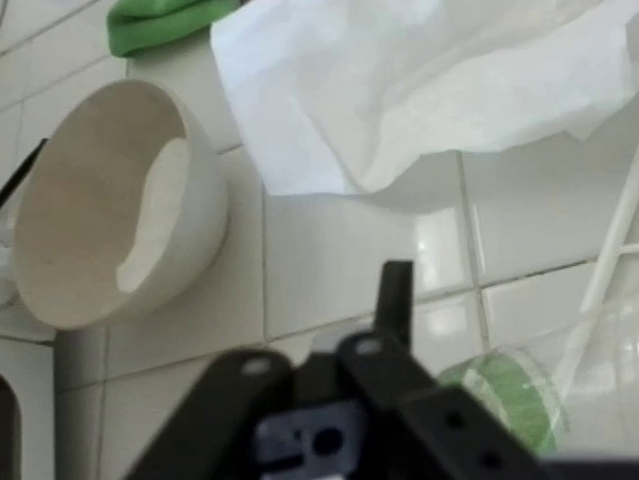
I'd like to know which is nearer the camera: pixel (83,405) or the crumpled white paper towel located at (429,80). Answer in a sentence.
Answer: Comparing pixel (83,405) with the crumpled white paper towel located at (429,80), the nearer to the camera is the crumpled white paper towel located at (429,80).
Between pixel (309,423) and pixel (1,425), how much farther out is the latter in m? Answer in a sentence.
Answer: Pixel (1,425) sits deeper in the scene than pixel (309,423), by 0.255 m.
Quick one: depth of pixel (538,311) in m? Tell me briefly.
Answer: Measured from the camera, pixel (538,311) is 0.267 m away.
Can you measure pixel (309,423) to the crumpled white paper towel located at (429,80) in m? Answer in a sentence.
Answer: The distance from pixel (309,423) to the crumpled white paper towel located at (429,80) is 0.232 m.
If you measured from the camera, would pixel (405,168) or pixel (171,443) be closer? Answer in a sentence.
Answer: Comparing pixel (405,168) with pixel (171,443), the nearer to the camera is pixel (171,443).
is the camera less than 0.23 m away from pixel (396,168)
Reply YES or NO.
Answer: NO
